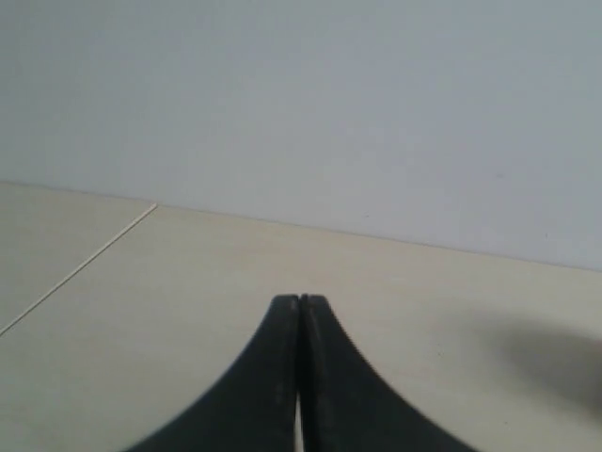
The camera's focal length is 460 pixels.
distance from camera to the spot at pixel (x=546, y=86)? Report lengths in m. 0.567m
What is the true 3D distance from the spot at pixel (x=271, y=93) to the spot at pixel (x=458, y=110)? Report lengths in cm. 25.0cm
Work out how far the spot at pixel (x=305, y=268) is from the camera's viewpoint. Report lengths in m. 0.616m
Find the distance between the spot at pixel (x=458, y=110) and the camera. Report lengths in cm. 60.2cm
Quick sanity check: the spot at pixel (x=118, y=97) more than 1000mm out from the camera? no
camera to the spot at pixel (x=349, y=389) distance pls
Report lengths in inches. 3.0in
